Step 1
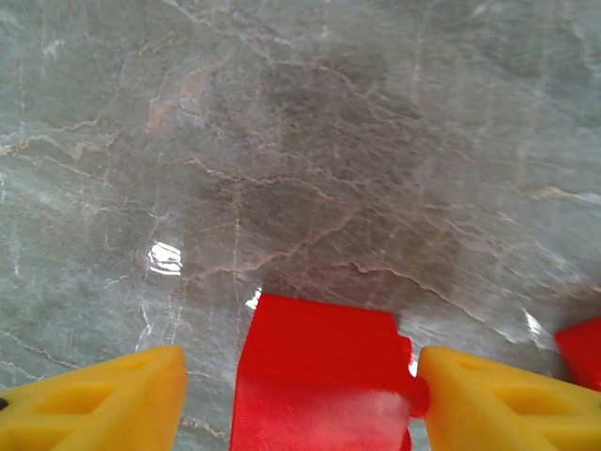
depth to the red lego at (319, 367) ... 8.1 cm.
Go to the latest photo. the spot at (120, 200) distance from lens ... 10.0 cm.
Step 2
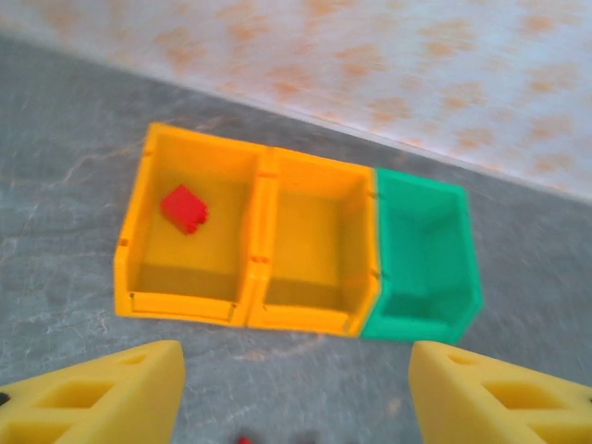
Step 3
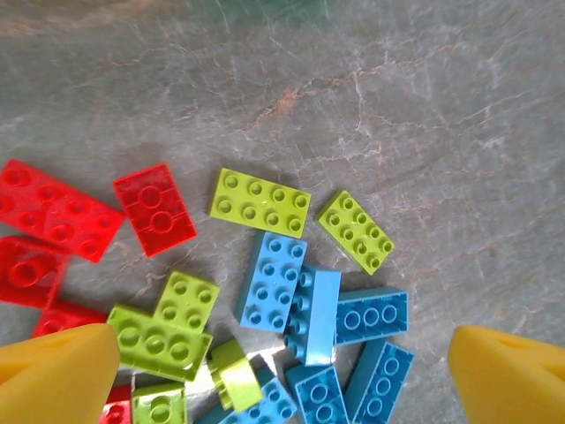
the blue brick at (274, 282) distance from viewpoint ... 23.0 cm.
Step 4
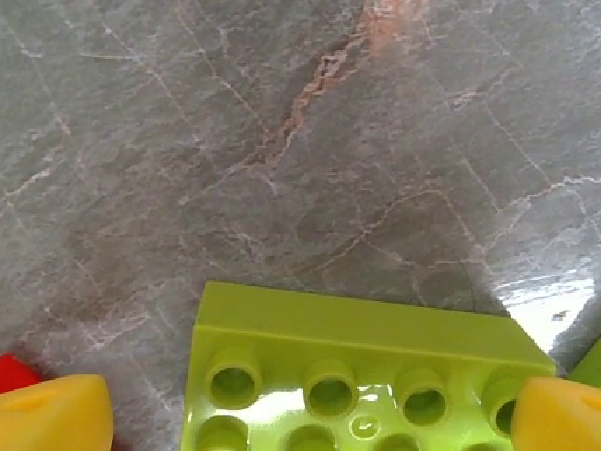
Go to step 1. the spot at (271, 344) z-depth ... 8.6 cm.
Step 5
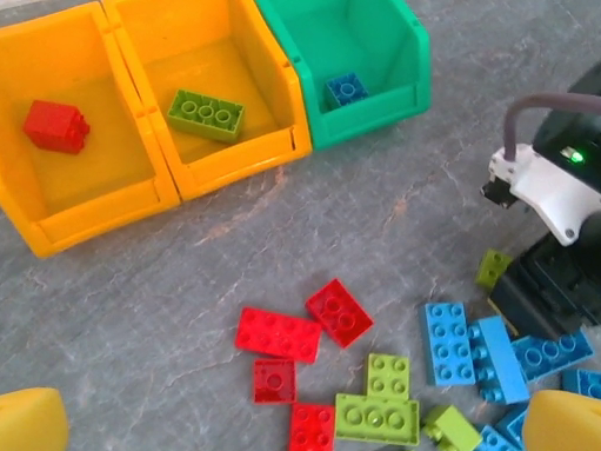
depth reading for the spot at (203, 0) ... 42.5 cm.
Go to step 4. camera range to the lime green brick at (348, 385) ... 9.9 cm.
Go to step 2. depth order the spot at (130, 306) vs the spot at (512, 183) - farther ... The spot at (512, 183).
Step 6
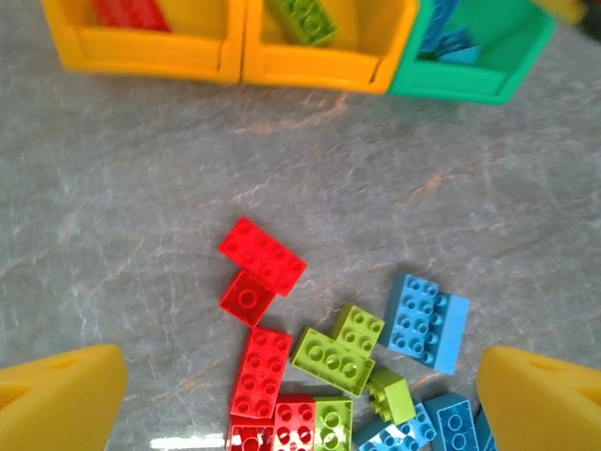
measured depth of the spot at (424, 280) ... 31.1 cm.
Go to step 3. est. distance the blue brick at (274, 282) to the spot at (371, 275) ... 9.1 cm.
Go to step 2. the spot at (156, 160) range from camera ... 36.1 cm.
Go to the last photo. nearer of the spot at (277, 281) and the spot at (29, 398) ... The spot at (29, 398).
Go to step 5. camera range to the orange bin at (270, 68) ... 39.6 cm.
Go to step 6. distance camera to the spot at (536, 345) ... 35.8 cm.
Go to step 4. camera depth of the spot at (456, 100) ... 10.0 cm.
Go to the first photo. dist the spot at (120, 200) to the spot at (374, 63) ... 7.5 cm.
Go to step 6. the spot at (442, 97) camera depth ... 31.8 cm.
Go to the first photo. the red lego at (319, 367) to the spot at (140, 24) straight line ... 8.9 cm.
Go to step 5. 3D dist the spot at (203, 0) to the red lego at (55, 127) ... 17.4 cm.
